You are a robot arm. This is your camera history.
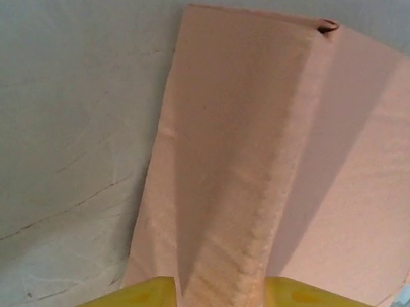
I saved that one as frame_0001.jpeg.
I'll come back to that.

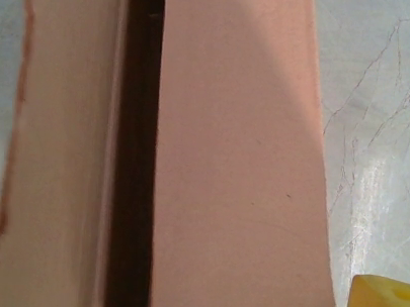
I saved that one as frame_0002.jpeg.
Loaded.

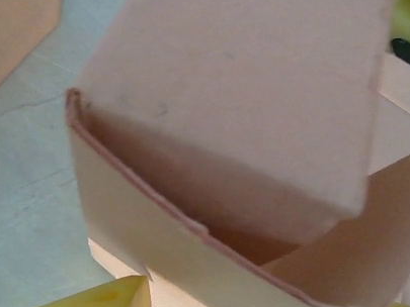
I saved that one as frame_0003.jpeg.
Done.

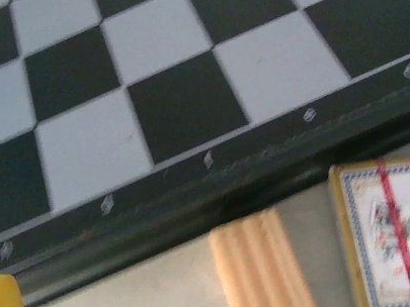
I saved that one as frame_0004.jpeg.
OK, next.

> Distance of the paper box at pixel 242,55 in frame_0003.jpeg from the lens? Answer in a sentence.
The range from the camera to the paper box at pixel 242,55 in frame_0003.jpeg is 54 millimeters.
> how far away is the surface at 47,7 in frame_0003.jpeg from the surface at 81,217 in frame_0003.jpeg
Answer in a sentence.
The distance separating the surface at 81,217 in frame_0003.jpeg and the surface at 47,7 in frame_0003.jpeg is roughly 76 millimeters.
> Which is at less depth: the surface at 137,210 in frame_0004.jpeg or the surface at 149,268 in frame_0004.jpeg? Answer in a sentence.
From the camera's viewpoint, the closer of the surface at 137,210 in frame_0004.jpeg and the surface at 149,268 in frame_0004.jpeg is the surface at 137,210 in frame_0004.jpeg.
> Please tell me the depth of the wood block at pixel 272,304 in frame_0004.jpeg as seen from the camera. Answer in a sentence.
The wood block at pixel 272,304 in frame_0004.jpeg sits 143 millimeters from the camera.
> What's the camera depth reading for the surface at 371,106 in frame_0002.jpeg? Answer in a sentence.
Along the camera's viewing axis, the surface at 371,106 in frame_0002.jpeg is 209 millimeters out.
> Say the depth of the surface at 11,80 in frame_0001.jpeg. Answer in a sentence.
The depth of the surface at 11,80 in frame_0001.jpeg is 80 millimeters.
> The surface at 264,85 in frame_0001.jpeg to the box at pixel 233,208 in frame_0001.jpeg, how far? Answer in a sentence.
Measured point to point, the surface at 264,85 in frame_0001.jpeg and the box at pixel 233,208 in frame_0001.jpeg are 29 millimeters apart.
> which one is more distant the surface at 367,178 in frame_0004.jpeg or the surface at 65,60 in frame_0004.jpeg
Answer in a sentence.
Of the surface at 367,178 in frame_0004.jpeg and the surface at 65,60 in frame_0004.jpeg, the one with the larger depth is the surface at 65,60 in frame_0004.jpeg.
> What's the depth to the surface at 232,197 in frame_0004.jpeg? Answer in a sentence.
The picture puts the surface at 232,197 in frame_0004.jpeg at a depth of 152 millimeters.
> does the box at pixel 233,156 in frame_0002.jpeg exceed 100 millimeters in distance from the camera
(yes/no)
No.
